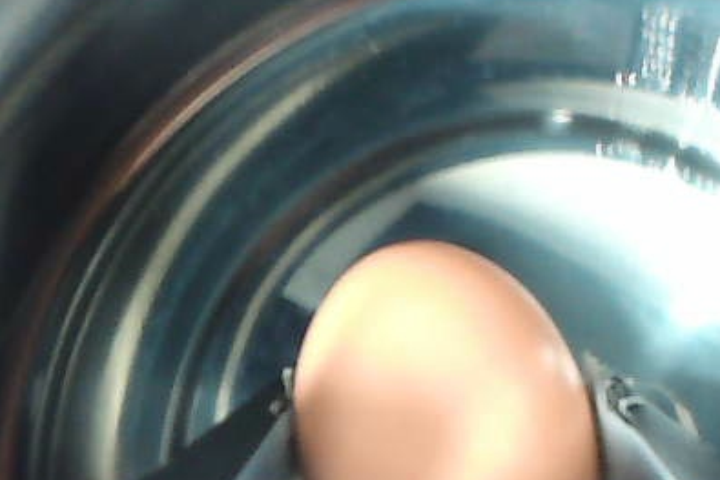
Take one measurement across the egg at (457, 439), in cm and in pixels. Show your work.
Actual size ≈ 4.8 cm
Edges: (298, 439), (598, 439)
Apparent size = 598 - 298 = 300 px
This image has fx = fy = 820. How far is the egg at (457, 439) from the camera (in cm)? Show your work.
Depth = focal length * actual size / apparent size = 820 * 4.8 / 300 = 13.1 cm
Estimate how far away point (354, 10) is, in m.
0.147
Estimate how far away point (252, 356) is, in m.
0.172
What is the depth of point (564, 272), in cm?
17.6
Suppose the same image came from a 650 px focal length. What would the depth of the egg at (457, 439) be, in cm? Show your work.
Depth = focal length * actual size / apparent size = 650 * 4.8 / 300 = 10.4 cm
